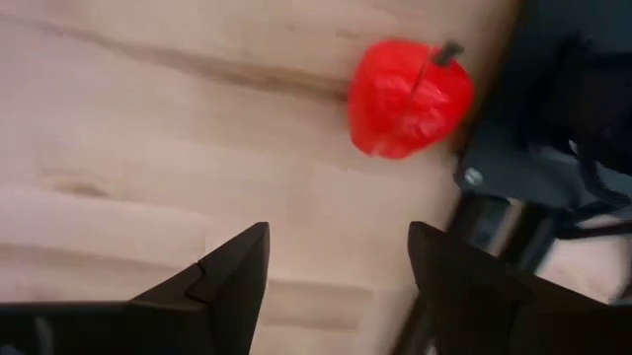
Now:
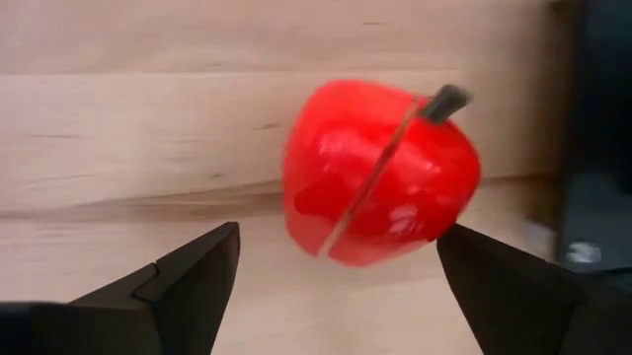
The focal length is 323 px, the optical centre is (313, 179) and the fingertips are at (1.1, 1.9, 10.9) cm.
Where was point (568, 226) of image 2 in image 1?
[468, 155]
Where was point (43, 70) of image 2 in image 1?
out of view
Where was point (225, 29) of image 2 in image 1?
out of view
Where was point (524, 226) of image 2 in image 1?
[445, 152]
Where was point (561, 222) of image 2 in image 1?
[465, 152]
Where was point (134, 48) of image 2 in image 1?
out of view
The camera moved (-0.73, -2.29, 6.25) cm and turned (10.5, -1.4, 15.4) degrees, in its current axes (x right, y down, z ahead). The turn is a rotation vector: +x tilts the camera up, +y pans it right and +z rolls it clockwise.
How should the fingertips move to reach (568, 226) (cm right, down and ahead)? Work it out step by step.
Same point in image 1: (468, 155)
Lens distortion: small
Corrected for the turn = (468, 155) rotated by (-10.5, 1.4, -15.4) degrees = (472, 172)
Parallax in x = 472 − 568 = -96 px
Pixels from centre = 472 − 313 = 159 px
Depth = (focal length × move right − pixels from centre × move ahead) / parallax = (323 × (-0.73) − 159 × 6.25) / (-96) = (-235.79 − 993.75) / (-96) = -1229.54 / (-96) = 12.8 cm
Right of the camera = (x − centre x) × depth / focal length = (568 − 313) × 12.8 / 323 = 10.1 cm
Down from the camera = (y − centre y) × depth / focal length = (226 − 179) × 12.8 / 323 = 1.9 cm
Offset = (right, down, depth) − fingertips = (10.1, 1.9, 12.8) − (1.1, 1.9, 10.9) = (9.0, 0.0, 1.9) cm
Between the fingers? no
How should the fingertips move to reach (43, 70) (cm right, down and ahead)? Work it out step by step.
Same point in image 1: out of view, so can't triangulate
Depth ≈ 10.9 cm
Right of the camera = (x − centre x) × depth / focal length = (43 − 313) × 10.9 / 323 = -9.1 cm
Down from the camera = (y − centre y) × depth / focal length = (70 − 179) × 10.9 / 323 = -3.7 cm
Offset = (right, down, depth) − fingertips = (-9.1, -3.7, 10.9) − (1.1, 1.9, 10.9) = (-10.2, -5.6, 0.0) cm
Between the fingers? no
